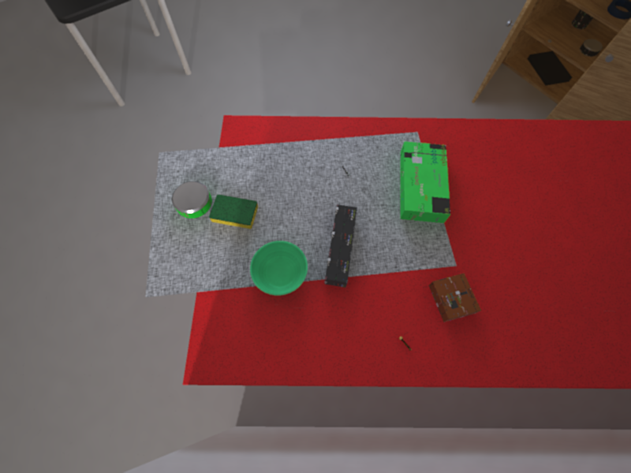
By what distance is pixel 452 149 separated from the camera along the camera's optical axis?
905 mm

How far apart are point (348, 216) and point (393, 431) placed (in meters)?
0.72

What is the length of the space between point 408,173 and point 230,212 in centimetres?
42.1

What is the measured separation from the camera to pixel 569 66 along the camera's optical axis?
75.20 inches

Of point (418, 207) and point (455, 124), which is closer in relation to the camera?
point (418, 207)

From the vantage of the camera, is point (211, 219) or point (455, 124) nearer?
point (211, 219)

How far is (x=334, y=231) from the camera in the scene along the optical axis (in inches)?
30.01

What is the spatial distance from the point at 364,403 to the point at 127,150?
152.1 centimetres

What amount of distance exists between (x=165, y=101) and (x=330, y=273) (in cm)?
154.7

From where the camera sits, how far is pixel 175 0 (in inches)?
84.03

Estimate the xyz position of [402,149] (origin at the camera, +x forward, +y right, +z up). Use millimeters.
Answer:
(869, 217, 217)

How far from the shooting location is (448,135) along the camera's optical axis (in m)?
0.92

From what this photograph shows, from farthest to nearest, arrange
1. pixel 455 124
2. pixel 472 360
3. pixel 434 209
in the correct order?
pixel 455 124
pixel 434 209
pixel 472 360

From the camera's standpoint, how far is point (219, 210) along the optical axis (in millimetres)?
794

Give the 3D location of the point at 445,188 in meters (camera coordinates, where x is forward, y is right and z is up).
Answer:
(0.803, 0.299, 0.112)

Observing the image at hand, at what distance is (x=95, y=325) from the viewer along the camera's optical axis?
1.32 m

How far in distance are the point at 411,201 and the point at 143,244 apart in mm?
1159

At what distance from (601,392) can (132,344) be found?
1708 millimetres

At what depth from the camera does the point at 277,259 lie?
0.77m

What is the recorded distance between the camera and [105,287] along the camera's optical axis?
4.543ft

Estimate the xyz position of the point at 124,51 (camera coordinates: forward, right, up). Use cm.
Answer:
(194.3, -106.5, 103.0)

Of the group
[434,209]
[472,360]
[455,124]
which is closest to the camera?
[472,360]
